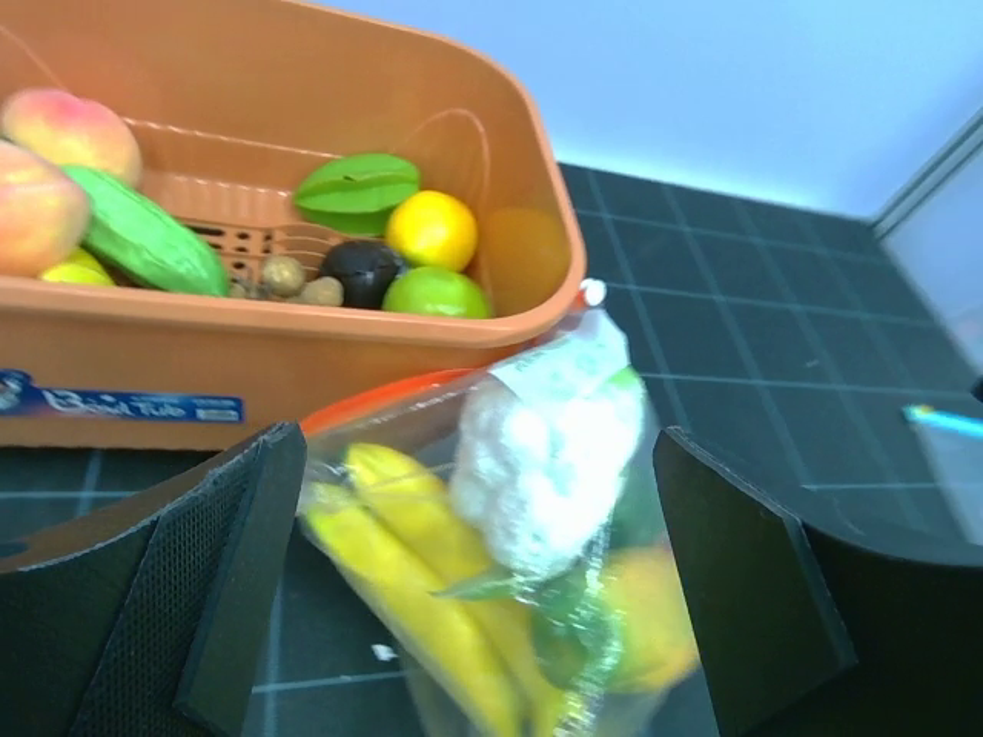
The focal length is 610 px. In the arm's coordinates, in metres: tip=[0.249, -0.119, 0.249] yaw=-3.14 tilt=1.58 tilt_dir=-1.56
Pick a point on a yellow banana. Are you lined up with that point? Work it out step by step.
Yellow banana: at (403, 571)
Spot straight below the gripper: (346, 678)
Offset right in the picture ≈ 0.009 m
Offset up in the picture ≈ 0.024 m
Picture right, in the arm's axes = (cos(yaw), sin(yaw)) = (cos(-3.14), sin(-3.14)) = (-1.000, -0.002)
Picture up, in the arm's axes = (-sin(yaw), cos(yaw)) = (0.002, -1.000)
Move = offset right × picture right + offset up × picture up = 0.009 × (-1.000, -0.002) + 0.024 × (0.002, -1.000) = (-0.009, -0.024) m
Target = tip + move = (0.249, -0.119) + (-0.009, -0.024) = (0.240, -0.143) m
Distance to move = √((-0.009)² + (-0.024)²) = 0.026 m
Lined up (within 0.02 m)? 0.026 ≥ 0.02, so no
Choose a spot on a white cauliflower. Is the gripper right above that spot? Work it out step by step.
White cauliflower: at (549, 446)
Spot straight below the gripper: (346, 678)
Offset right in the picture ≈ 0.053 m
Offset up in the picture ≈ 0.056 m
Picture right, in the arm's axes = (cos(yaw), sin(yaw)) = (cos(-3.14), sin(-3.14)) = (-1.000, -0.002)
Picture up, in the arm's axes = (-sin(yaw), cos(yaw)) = (0.002, -1.000)
Move = offset right × picture right + offset up × picture up = 0.053 × (-1.000, -0.002) + 0.056 × (0.002, -1.000) = (-0.053, -0.056) m
Target = tip + move = (0.249, -0.119) + (-0.053, -0.056) = (0.196, -0.175) m
Distance to move = √((-0.053)² + (-0.056)²) = 0.077 m
Lined up (within 0.02 m)? 0.077 ≥ 0.02, so no
